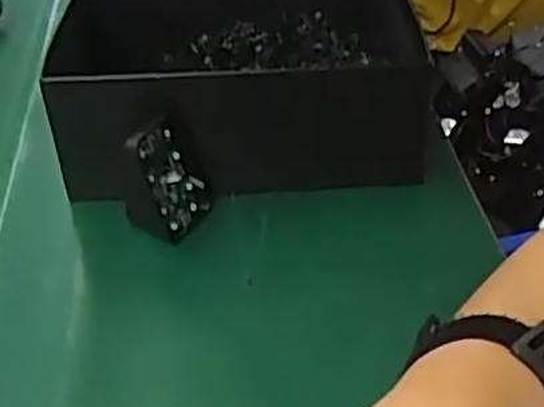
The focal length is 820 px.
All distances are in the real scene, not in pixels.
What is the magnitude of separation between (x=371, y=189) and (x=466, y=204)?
0.202 ft

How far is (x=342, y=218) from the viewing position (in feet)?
1.673

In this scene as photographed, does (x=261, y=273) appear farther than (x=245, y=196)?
No

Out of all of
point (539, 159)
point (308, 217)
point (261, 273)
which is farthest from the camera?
point (539, 159)

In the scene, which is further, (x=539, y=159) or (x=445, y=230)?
(x=539, y=159)

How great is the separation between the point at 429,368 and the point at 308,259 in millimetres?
186

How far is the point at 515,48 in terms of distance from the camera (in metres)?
0.876

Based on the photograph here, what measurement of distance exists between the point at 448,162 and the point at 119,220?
0.209m

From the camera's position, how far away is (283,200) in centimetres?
52.2

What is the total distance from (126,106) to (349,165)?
141 mm

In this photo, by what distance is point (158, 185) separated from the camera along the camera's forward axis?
48.7 cm

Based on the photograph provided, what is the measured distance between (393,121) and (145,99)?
15.0cm

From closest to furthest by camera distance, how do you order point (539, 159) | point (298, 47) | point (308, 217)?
point (308, 217) → point (298, 47) → point (539, 159)

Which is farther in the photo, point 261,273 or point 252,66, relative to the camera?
point 252,66

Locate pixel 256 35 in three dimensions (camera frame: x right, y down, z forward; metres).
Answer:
(-0.011, -0.126, 0.620)

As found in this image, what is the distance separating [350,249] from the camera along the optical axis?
489mm

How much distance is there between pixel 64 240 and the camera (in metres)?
0.474

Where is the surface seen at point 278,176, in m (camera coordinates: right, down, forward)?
(0.004, -0.017, 0.521)

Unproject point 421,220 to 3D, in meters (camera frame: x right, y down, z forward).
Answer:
(0.093, 0.010, 0.506)

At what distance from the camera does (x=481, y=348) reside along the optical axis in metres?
0.302

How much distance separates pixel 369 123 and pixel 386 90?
26 mm

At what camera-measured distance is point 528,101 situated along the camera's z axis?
0.827 metres

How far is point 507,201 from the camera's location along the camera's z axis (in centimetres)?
79.6
